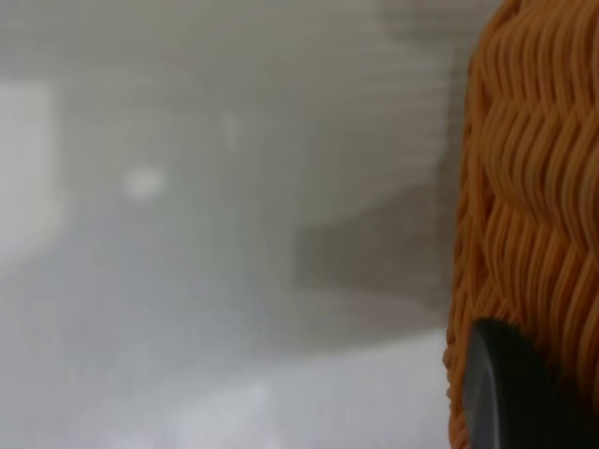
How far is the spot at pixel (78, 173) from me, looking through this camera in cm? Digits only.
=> 16.8
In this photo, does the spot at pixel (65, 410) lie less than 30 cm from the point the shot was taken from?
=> Yes
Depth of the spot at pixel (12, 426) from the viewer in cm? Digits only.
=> 17.5
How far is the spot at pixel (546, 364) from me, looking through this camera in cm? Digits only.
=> 10.8
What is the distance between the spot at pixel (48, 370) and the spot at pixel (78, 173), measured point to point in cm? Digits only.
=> 6.1
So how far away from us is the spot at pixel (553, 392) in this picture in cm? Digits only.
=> 9.7
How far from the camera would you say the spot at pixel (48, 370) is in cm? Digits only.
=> 17.6
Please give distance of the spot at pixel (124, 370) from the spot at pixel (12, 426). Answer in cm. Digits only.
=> 3.5
